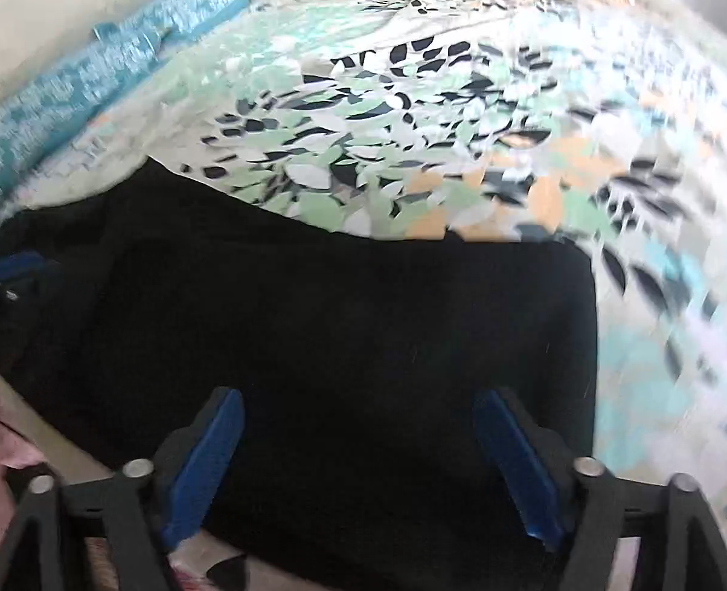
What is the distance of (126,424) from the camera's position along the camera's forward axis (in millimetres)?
183

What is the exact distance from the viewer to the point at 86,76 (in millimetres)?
538

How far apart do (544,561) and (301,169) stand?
31.6 cm

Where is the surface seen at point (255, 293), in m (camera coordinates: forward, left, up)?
(0.215, 0.065, 0.001)

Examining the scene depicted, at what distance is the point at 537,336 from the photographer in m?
0.170

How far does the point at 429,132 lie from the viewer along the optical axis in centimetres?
30.6

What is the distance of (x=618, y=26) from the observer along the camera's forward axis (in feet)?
1.374

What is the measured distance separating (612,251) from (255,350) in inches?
9.00

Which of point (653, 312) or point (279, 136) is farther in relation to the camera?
point (279, 136)

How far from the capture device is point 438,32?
0.436 m

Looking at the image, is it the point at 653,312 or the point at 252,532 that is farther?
the point at 653,312

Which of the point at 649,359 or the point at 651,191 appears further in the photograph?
the point at 651,191

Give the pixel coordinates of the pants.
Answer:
(355,361)

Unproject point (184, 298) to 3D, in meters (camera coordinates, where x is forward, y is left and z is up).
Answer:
(0.222, 0.117, -0.002)

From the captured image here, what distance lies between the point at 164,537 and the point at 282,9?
946 millimetres

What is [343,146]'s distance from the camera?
1.031 ft

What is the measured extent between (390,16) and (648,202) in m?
0.537

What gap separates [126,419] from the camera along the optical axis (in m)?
0.185
